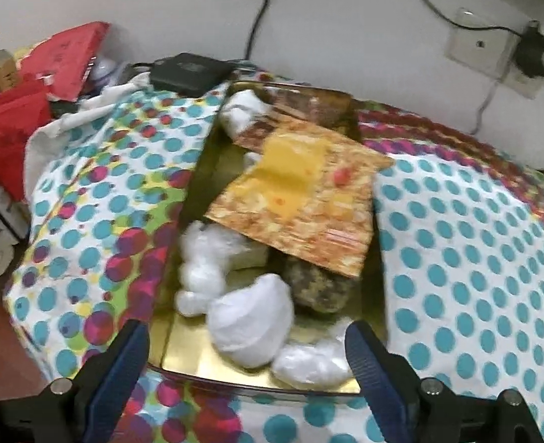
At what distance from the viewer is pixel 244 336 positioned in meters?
0.186

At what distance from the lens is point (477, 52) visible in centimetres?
33.0

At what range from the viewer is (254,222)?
22.7 cm

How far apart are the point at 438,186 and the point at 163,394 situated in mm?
377

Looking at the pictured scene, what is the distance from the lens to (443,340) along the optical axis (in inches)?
9.24

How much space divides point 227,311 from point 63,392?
5.21 inches

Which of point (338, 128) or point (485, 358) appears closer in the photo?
point (485, 358)

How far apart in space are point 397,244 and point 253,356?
0.187 meters

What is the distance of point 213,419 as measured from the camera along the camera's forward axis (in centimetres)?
18.9

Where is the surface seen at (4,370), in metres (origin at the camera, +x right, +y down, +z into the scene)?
(-0.865, 0.481, 0.629)

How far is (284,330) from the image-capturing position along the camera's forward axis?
0.202m

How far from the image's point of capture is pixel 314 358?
0.187 m

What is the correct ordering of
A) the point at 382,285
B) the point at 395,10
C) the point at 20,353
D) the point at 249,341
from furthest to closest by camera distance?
the point at 20,353, the point at 395,10, the point at 382,285, the point at 249,341

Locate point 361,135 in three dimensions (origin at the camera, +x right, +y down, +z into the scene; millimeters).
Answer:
(98, -93, 316)

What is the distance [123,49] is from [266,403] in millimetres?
636

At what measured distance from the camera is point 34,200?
0.320m

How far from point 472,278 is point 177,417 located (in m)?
0.310

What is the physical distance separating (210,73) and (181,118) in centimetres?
10.5

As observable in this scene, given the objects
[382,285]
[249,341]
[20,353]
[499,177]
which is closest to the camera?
[249,341]

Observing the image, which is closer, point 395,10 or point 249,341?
point 249,341

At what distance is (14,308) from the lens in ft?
0.717

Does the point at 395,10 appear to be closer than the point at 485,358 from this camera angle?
No

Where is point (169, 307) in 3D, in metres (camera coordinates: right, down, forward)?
(-0.076, 0.064, 0.216)
